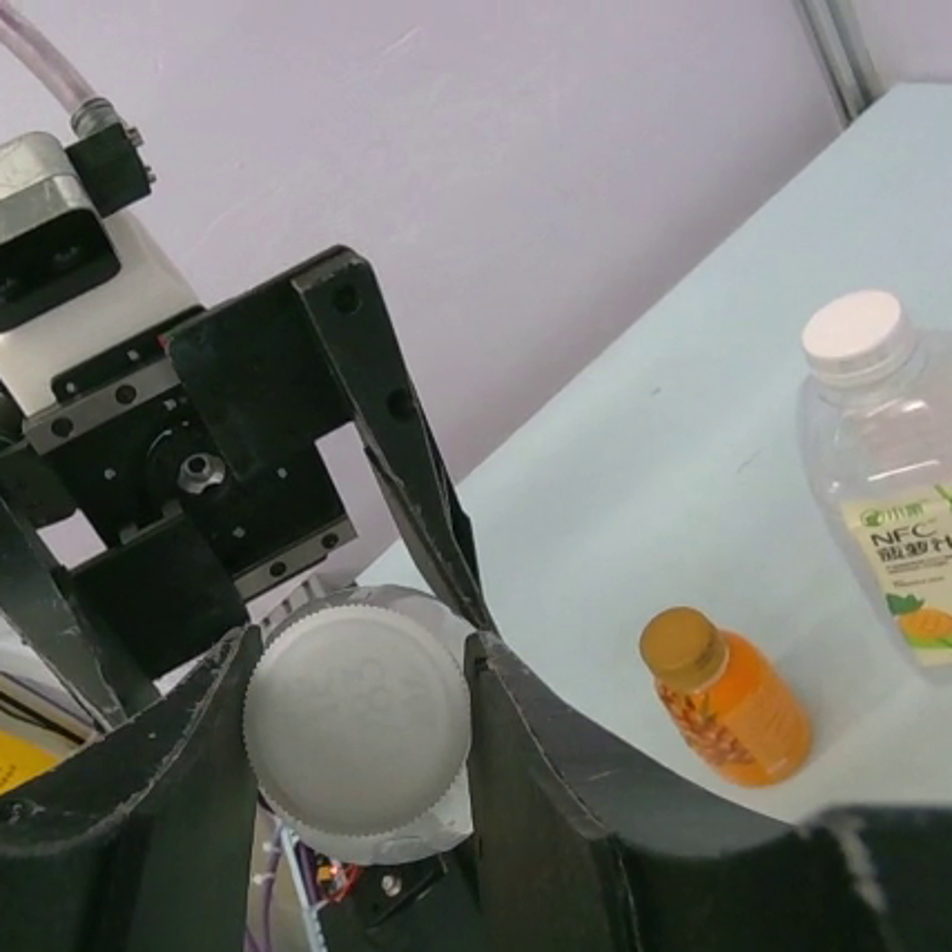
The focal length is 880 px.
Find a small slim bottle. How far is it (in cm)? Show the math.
Location: (727, 701)
Edge pixels: (680, 730), (765, 662)
Apparent size = √((765 - 680)² + (730 - 662)²) = 109 px
Actual size ≈ 5.8 cm
Distance from the camera = focal length · actual size / apparent size = 880 · 5.8 / 109 = 46.8 cm
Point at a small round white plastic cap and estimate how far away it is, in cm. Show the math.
Location: (355, 701)
Edge pixels: (343, 608), (371, 834)
Apparent size = √((371 - 343)² + (834 - 608)²) = 228 px
Actual size ≈ 3.1 cm
Distance from the camera = focal length · actual size / apparent size = 880 · 3.1 / 228 = 12.0 cm
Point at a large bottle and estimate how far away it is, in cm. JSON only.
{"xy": [906, 435], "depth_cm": 35.8}
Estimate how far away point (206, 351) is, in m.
0.244
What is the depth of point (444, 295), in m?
0.847
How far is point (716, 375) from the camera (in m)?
0.732
